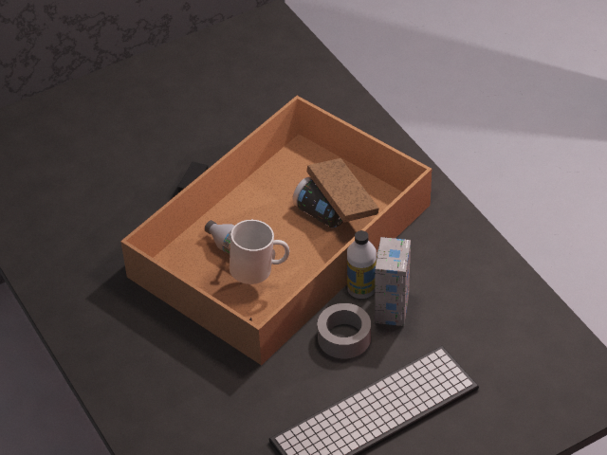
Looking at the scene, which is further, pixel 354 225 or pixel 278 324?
pixel 354 225

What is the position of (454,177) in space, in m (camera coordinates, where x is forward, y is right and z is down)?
(4.493, 0.441, -0.145)

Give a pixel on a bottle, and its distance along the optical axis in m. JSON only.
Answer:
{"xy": [361, 266], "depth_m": 3.321}

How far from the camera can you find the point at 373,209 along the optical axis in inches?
135.77

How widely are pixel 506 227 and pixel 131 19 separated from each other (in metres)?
1.23

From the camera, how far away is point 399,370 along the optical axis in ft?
10.64

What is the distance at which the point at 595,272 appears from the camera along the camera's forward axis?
4.23m

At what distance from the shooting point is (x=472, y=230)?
11.574 ft

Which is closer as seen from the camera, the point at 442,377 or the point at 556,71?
the point at 442,377

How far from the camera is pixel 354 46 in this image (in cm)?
490.2

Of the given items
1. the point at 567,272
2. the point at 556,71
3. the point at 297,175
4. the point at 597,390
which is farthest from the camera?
the point at 556,71

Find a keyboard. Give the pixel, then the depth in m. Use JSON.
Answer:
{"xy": [379, 409], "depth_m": 3.174}

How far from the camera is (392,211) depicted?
3438mm

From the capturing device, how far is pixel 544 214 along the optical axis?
4383 mm

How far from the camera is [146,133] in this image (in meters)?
3.78

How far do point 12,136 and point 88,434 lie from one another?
77.9cm

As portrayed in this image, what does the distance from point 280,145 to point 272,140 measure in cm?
4.4

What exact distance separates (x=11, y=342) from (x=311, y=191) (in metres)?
1.07

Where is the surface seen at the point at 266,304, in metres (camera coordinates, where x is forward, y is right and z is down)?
(3.391, -0.080, 0.170)
